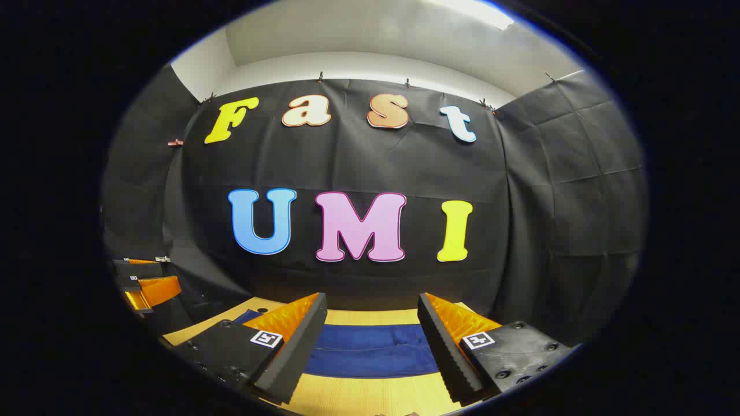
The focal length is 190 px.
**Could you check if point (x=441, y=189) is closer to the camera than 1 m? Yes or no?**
yes

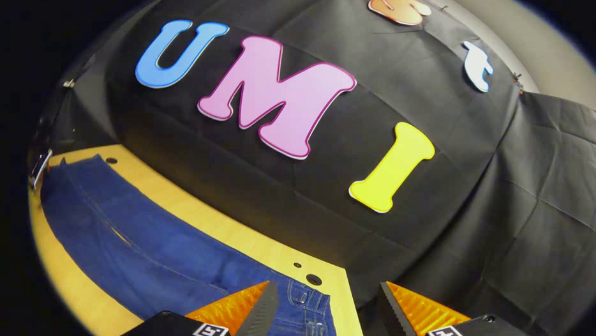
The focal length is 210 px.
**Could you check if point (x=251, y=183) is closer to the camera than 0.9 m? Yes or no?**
yes

